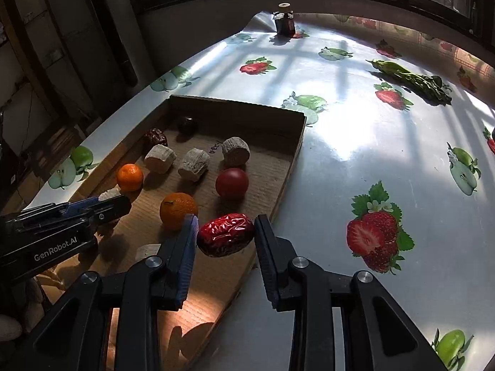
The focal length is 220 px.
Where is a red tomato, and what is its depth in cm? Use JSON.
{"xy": [231, 183], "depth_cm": 19.6}
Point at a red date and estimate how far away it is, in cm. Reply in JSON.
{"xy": [228, 234], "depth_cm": 10.9}
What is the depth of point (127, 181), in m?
0.227
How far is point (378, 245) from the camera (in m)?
0.148
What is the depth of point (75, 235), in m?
0.106
